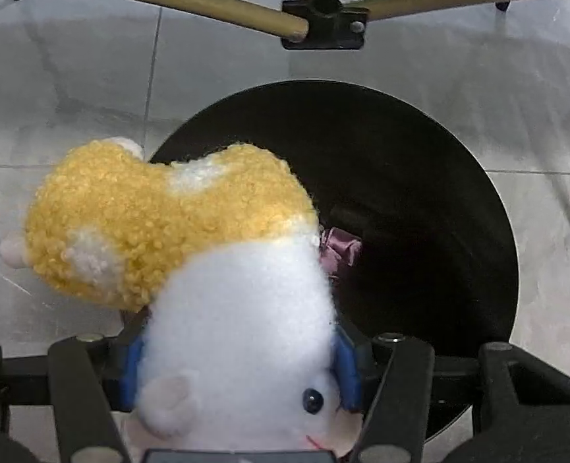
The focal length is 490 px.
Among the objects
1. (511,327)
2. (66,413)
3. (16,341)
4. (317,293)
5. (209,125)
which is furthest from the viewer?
(16,341)

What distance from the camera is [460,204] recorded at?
302 millimetres

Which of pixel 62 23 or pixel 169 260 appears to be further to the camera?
pixel 62 23

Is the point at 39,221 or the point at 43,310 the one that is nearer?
the point at 39,221

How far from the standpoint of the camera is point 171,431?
96 mm

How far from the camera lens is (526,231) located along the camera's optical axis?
581 mm

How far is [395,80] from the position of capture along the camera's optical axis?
25.53 inches

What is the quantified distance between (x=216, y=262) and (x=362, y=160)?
24.0 centimetres

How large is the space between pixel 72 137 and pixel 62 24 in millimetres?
217

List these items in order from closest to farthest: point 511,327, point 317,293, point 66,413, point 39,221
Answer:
1. point 66,413
2. point 317,293
3. point 39,221
4. point 511,327

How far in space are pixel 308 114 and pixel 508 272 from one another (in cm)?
15.8

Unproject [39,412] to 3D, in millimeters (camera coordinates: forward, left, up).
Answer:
(445, 251, -195)

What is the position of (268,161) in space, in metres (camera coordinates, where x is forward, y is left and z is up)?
(0.158, 0.005, 0.023)

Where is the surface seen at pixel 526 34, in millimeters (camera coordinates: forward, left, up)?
(727, -424, 328)

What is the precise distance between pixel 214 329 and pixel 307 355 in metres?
0.02

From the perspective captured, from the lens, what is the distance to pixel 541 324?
0.54 meters

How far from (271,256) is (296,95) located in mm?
187

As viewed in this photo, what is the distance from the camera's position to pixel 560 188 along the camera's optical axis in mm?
614

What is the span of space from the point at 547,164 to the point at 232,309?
2.135 ft

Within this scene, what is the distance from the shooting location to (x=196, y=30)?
65.1 cm

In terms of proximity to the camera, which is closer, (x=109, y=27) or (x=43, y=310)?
(x=43, y=310)

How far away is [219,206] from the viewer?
0.14m

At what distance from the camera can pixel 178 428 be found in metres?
0.10
